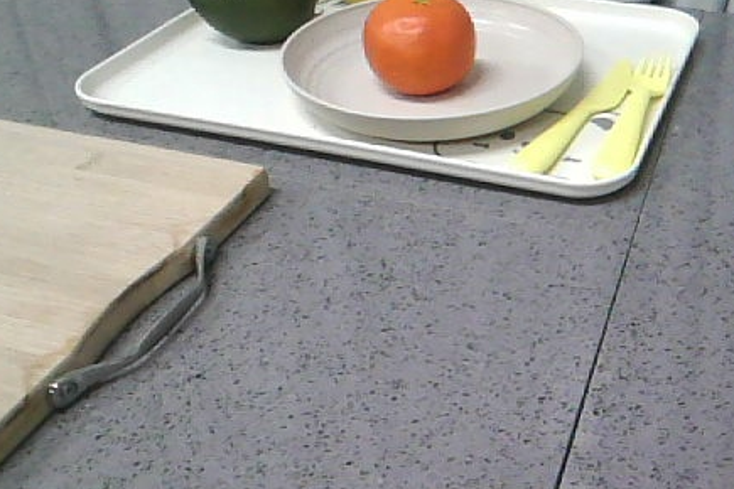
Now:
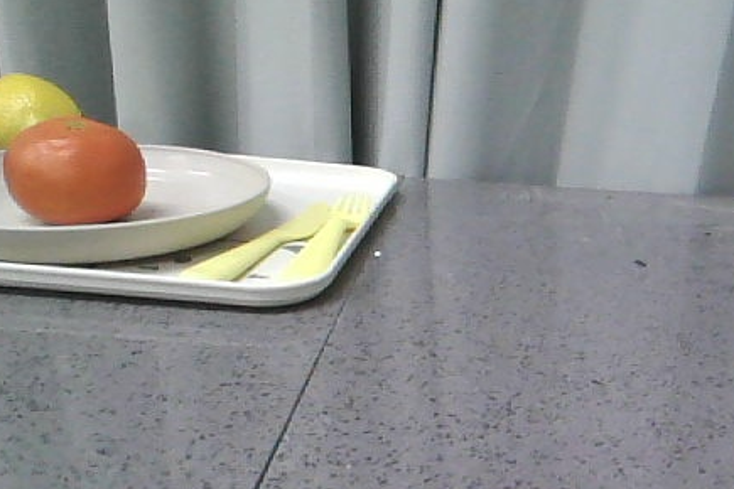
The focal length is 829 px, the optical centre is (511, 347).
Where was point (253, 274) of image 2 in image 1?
[567, 156]
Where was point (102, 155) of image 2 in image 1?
[443, 32]
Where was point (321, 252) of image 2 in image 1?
[628, 136]
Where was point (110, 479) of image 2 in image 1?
[480, 374]
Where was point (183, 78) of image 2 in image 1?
out of view
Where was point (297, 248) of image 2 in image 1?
[605, 123]
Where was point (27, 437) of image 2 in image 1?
[417, 326]
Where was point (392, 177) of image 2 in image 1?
[694, 24]
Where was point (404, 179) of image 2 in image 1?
[704, 17]
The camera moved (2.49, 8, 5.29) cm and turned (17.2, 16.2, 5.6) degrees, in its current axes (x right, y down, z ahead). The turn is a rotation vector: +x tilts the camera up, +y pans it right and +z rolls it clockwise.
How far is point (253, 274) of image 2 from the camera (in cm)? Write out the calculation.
Match in image 1: (567, 156)
Lens distortion: small
With the camera's turn undone = (567, 156) rotated by (-17.2, -16.2, -5.6) degrees = (323, 415)
Disparity in y = 415 − 274 = 141 px
Pixels from centre = 415 − 347 = 68 px
Depth = (focal length × move down − pixels from centre × move ahead) / disparity = (829 × 8 − 68 × 5.29) / 141 = (6632 − 359.72) / 141 = 6272.28 / 141 = 44.5 cm
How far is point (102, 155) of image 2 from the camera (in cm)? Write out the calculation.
Match in image 1: (443, 32)
Lens distortion: small
With the camera's turn undone = (443, 32) rotated by (-17.2, -16.2, -5.6) degrees = (187, 304)
Disparity in y = 304 − 155 = 149 px
Pixels from centre = 304 − 347 = -43 px
Depth = (focal length × move down − pixels from centre × move ahead) / disparity = (829 × 8 − (-43) × 5.29) / 149 = (6632 − (-227.47)) / 149 = 6859.47 / 149 = 46.0 cm
